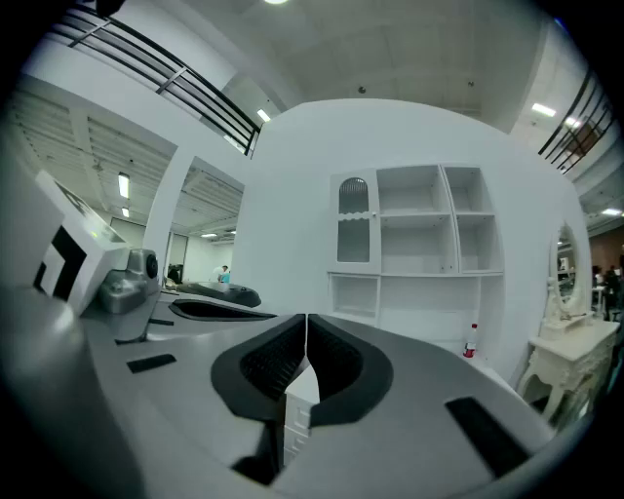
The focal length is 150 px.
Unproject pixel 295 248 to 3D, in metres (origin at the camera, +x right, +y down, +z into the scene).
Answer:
(-0.114, 0.018, 1.284)

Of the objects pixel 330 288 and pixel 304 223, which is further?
pixel 304 223

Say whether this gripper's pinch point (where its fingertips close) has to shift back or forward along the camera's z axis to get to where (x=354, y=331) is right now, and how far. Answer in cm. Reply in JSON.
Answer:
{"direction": "back", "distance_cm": 3.1}

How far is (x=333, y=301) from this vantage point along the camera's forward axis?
88.3cm

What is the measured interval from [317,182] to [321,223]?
0.41 meters

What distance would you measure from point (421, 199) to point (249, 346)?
1219 mm

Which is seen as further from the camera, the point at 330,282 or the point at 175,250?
the point at 175,250

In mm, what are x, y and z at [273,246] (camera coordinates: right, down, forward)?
(-346, 1, 1417)

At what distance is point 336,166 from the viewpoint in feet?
4.09

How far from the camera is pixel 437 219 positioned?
0.68 m

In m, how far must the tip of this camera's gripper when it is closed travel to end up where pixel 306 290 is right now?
1.10

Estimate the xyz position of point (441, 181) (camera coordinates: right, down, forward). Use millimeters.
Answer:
(769, -374, 649)

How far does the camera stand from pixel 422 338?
0.71 m

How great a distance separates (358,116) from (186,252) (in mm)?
6994

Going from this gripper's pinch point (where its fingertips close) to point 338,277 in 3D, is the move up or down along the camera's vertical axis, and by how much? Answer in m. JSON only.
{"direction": "down", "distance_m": 0.159}

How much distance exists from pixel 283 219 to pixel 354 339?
141.0cm

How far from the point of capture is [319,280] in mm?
1129

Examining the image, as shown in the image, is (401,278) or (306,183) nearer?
(401,278)

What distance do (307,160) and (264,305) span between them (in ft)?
5.06

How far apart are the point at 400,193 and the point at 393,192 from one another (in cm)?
5.1

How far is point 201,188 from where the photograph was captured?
7.031 ft

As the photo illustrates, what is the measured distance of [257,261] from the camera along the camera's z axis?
4.864ft

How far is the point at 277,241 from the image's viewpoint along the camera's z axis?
1402 millimetres

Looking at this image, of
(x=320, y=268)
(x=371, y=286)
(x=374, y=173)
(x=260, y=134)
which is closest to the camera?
(x=374, y=173)

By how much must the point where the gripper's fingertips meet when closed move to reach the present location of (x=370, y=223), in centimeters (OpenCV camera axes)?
(34.9, -17.6, 66.8)

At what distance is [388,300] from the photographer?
86.7 centimetres

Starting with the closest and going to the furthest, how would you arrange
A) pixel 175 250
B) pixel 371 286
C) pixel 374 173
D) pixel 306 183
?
pixel 374 173, pixel 371 286, pixel 306 183, pixel 175 250
